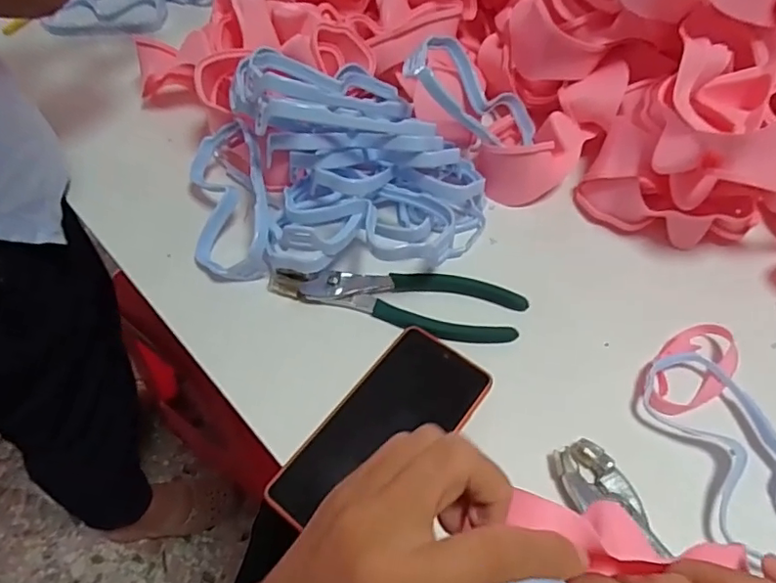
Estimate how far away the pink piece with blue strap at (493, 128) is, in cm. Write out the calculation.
Opposite edges: (402, 69), (564, 180)
Actual size across the view ≈ 17.7 cm
Apparent size = sqrt((564 - 402)^2 + (180 - 69)^2) = 196 px
Focal length ≈ 560 px
Depth = focal length * actual size / apparent size = 560 * 17.7 / 196 = 50.6 cm
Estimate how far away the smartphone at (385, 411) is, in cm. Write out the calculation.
Opposite edges: (453, 349), (294, 529)
Actual size across the view ≈ 16.6 cm
Apparent size = sqrt((453 - 294)^2 + (529 - 349)^2) = 240 px
Depth = focal length * actual size / apparent size = 560 * 16.6 / 240 = 38.7 cm
